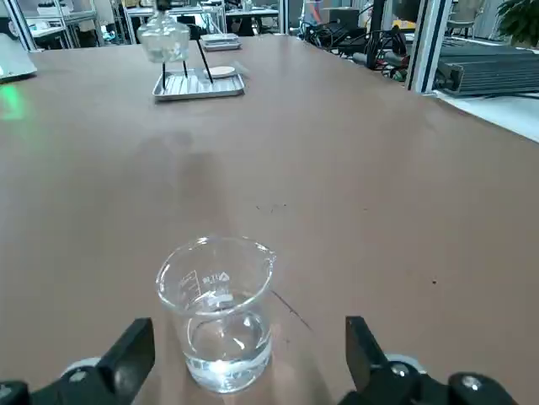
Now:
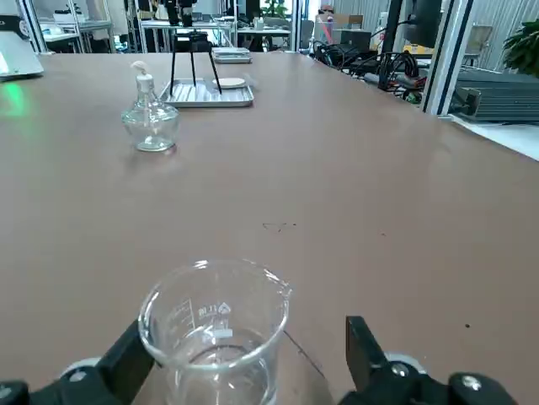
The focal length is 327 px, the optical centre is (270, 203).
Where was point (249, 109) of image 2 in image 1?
[242, 96]
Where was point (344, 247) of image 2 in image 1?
[330, 222]
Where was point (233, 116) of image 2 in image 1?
[225, 105]
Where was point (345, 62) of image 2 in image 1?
[334, 42]
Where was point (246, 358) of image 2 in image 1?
[241, 306]
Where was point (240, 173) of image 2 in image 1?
[234, 161]
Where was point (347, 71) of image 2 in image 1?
[336, 51]
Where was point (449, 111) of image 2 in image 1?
[433, 88]
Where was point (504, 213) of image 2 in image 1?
[476, 183]
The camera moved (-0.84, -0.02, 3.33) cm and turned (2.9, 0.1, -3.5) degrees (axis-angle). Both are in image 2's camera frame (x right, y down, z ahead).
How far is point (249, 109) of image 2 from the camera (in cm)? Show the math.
Match in image 1: (242, 96)
Lens distortion: small
Corrected for the turn = (242, 96) rotated by (-2.9, -0.1, 3.5) degrees = (248, 113)
Parallax in y = 113 - 109 = 4 px, too small to triangulate
Depth ≈ 67.0 cm
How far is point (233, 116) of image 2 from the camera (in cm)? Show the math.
Match in image 1: (225, 105)
Lens distortion: small
Corrected for the turn = (225, 105) rotated by (-2.9, -0.1, 3.5) degrees = (231, 120)
Parallax in y = 120 - 116 = 4 px, too small to triangulate
Depth ≈ 62.4 cm
